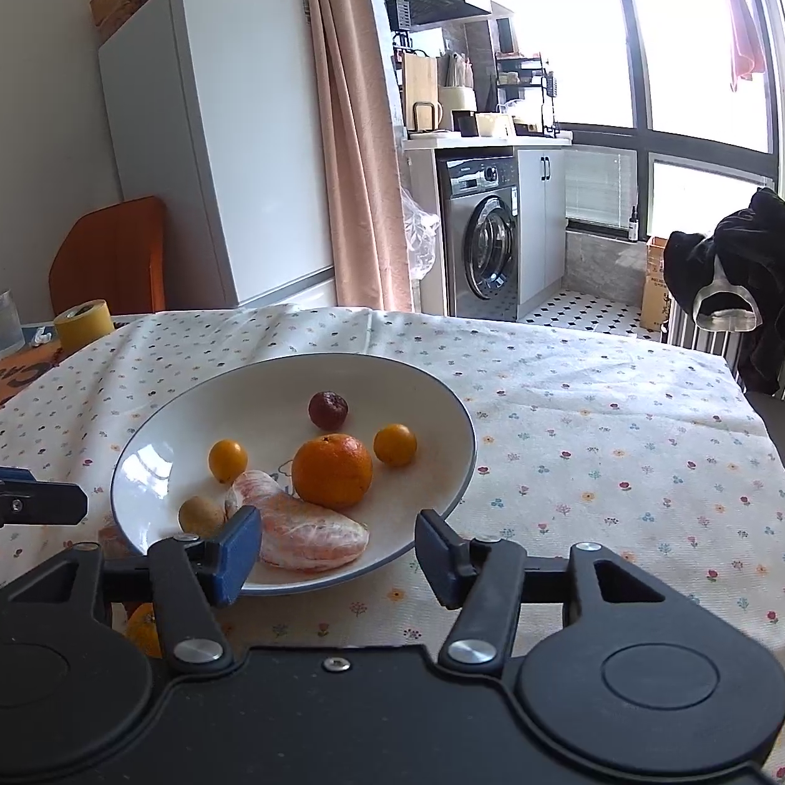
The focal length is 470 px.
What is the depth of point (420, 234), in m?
1.374
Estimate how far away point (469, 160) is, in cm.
150.3
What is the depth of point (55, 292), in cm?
116.6
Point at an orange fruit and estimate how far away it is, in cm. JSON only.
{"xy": [143, 630], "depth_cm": 15.8}
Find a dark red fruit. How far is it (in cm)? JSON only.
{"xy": [327, 410], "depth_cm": 30.4}
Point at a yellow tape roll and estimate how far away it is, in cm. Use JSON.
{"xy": [83, 324], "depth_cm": 52.8}
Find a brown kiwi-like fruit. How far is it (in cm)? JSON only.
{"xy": [201, 516], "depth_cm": 22.5}
